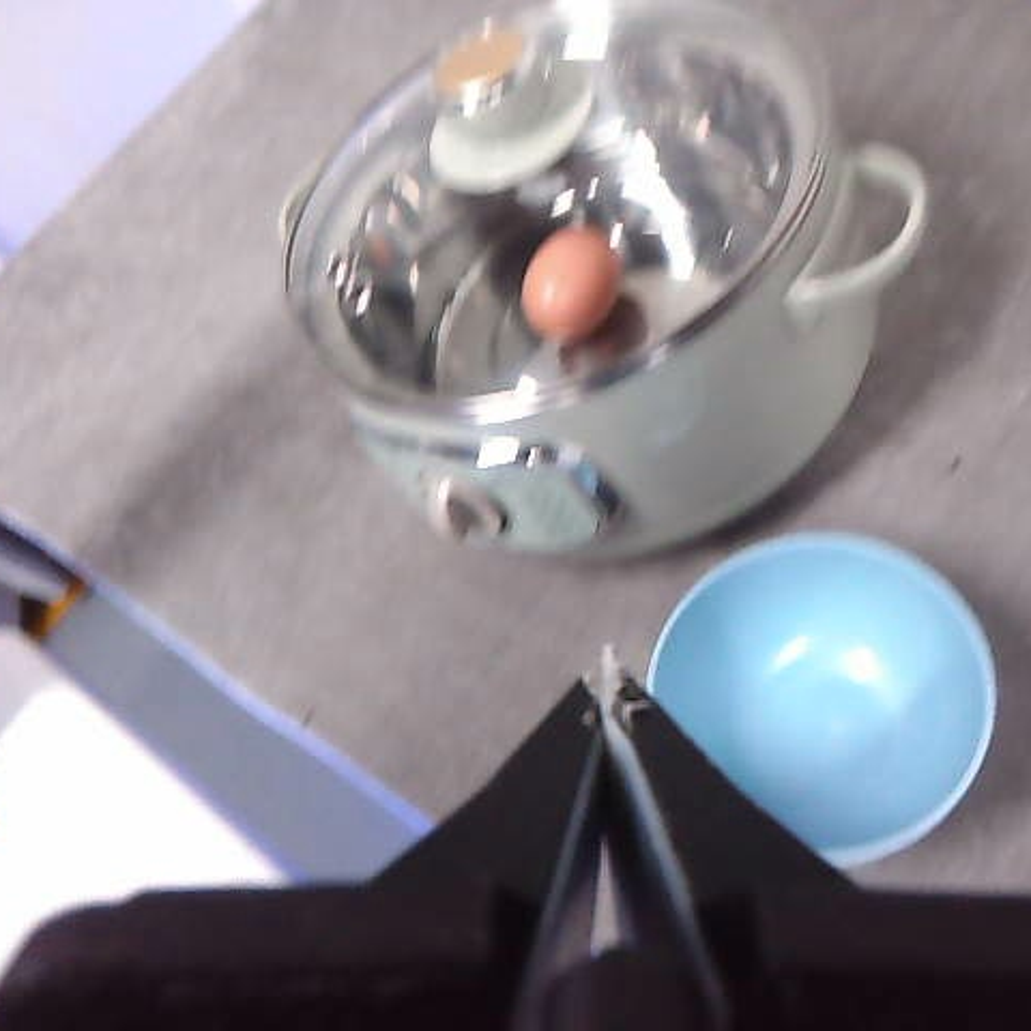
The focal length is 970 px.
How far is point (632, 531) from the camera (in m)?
0.402
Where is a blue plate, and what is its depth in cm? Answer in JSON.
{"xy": [825, 692], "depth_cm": 38.5}
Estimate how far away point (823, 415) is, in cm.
40.5
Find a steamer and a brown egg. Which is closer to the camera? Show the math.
Steamer: pixel (634, 430), depth ≈ 35.6 cm
Brown egg: pixel (572, 280), depth ≈ 43.8 cm
Compare the depths: 35.6 < 43.8
Answer: steamer
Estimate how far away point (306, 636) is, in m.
0.500
